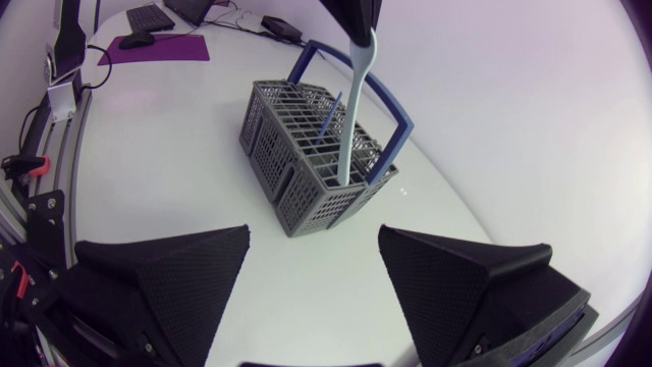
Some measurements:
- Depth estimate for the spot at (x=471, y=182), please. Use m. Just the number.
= 0.622
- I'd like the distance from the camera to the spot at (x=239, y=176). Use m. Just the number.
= 0.351
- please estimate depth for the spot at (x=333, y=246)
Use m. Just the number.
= 0.337
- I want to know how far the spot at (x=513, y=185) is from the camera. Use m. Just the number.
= 0.509
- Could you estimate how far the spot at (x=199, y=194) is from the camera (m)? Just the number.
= 0.297
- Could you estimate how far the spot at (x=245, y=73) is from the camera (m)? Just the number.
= 0.583
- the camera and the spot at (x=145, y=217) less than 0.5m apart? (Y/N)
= Y
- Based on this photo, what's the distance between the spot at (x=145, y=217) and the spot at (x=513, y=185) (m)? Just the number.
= 0.860
